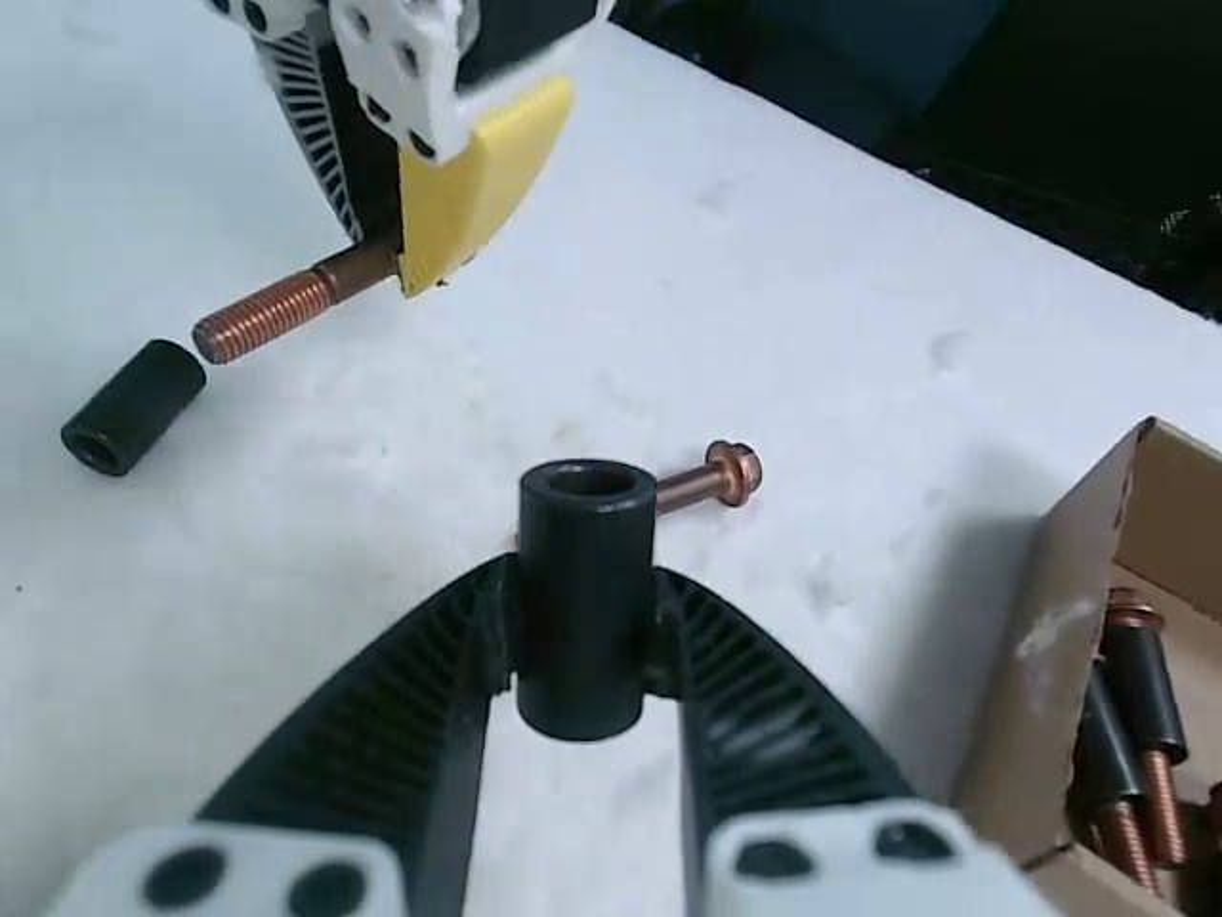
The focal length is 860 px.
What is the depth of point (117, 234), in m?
0.271
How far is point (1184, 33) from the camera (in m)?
0.460
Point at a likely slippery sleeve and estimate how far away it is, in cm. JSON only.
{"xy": [583, 610], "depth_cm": 12.9}
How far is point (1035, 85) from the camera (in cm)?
51.5
